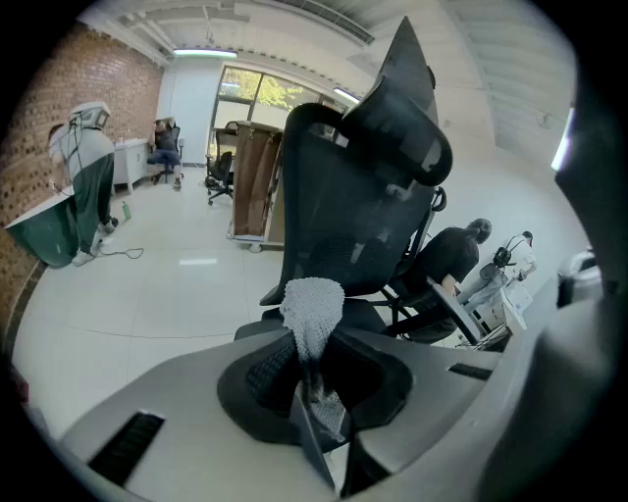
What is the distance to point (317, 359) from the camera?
0.092 metres

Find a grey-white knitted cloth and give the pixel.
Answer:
(311, 307)
